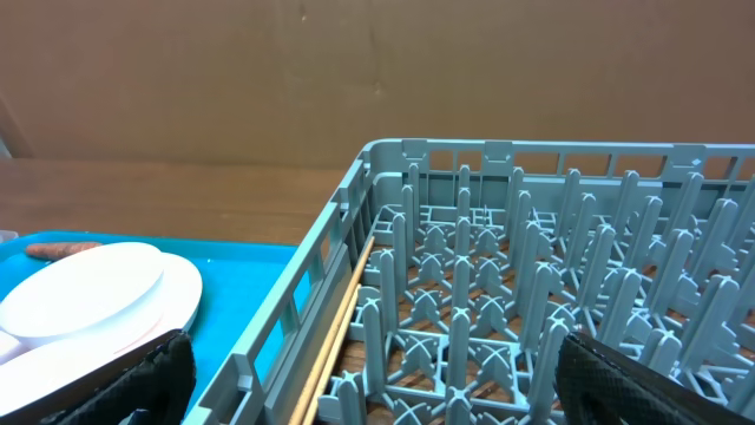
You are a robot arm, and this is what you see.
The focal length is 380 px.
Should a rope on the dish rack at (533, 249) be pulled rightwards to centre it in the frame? no
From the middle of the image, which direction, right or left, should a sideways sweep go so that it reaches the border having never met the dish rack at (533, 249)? left
